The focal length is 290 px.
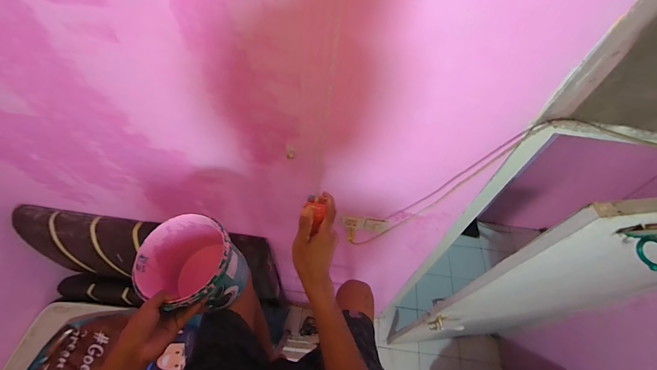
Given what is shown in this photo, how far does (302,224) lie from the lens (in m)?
0.447

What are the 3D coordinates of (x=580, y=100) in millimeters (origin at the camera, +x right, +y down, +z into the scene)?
(484, -162, 559)

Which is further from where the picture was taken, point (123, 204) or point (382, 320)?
point (382, 320)

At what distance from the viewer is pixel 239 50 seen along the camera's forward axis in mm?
575

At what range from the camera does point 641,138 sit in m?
0.623

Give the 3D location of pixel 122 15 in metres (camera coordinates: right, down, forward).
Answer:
(-0.390, -0.320, 0.556)

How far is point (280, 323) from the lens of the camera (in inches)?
69.75

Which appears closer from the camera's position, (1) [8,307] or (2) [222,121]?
(2) [222,121]

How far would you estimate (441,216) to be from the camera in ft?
3.104

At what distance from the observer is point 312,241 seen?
0.438 meters

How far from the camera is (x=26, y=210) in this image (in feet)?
4.402

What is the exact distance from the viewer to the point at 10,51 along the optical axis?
68.9 centimetres

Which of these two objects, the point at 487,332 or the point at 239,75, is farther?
the point at 487,332

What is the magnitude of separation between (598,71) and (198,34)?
0.727 metres

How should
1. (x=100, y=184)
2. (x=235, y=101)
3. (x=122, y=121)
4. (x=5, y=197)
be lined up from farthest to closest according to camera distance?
(x=5, y=197), (x=100, y=184), (x=122, y=121), (x=235, y=101)

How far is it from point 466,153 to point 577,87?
24.8 centimetres

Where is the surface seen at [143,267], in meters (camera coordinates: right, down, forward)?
(-0.338, 0.151, 0.538)

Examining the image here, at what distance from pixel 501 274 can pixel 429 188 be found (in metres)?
0.300

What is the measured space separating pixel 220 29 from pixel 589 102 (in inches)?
28.29

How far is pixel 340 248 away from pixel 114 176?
3.297ft

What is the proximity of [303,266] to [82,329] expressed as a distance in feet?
6.237

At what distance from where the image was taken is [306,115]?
72.2 cm

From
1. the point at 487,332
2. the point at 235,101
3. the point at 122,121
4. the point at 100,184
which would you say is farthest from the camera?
the point at 487,332
